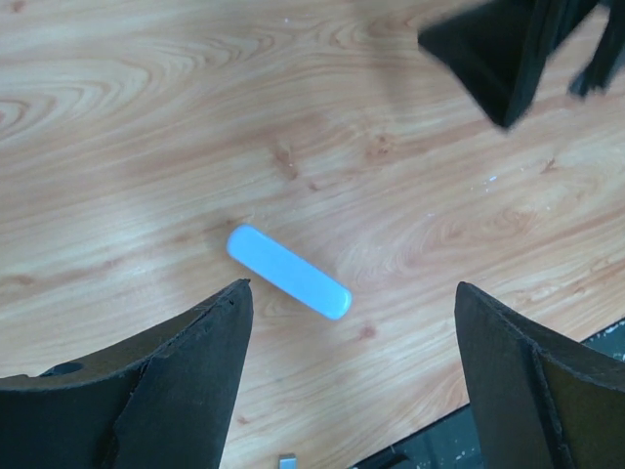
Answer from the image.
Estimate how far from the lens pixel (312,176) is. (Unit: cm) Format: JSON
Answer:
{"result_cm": 36.8}
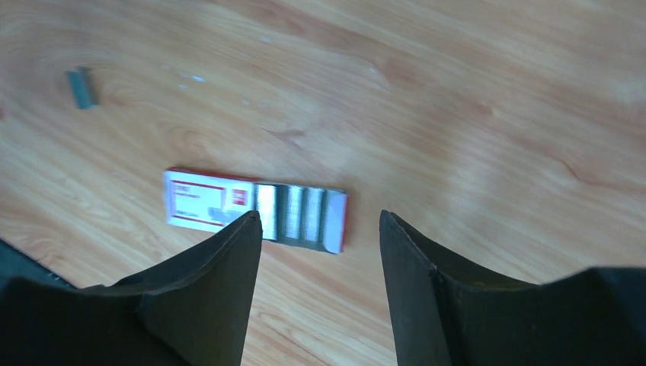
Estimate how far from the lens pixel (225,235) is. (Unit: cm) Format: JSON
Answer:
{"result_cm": 11.2}
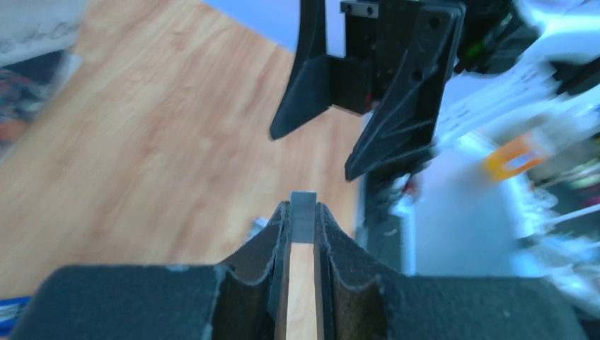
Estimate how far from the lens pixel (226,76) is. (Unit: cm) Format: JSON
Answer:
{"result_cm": 60.2}
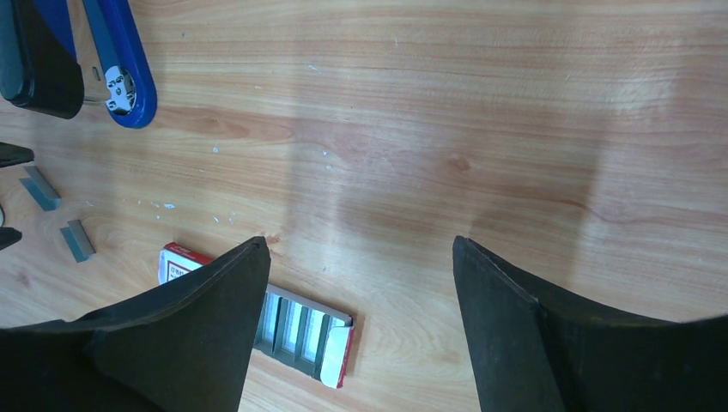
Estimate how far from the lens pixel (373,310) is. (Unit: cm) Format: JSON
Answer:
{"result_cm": 18.4}
